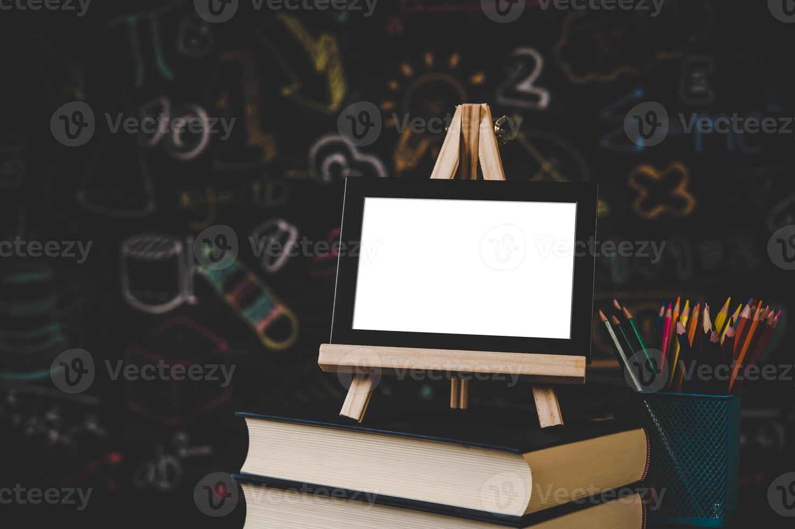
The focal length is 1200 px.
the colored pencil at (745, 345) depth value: 88.3cm
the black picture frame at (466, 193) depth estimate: 88.3cm
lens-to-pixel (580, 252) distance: 85.7cm
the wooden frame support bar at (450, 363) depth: 84.6cm
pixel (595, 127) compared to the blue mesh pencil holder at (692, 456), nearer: the blue mesh pencil holder at (692, 456)
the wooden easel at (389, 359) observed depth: 85.5cm
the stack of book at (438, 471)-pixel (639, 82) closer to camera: the stack of book at (438, 471)
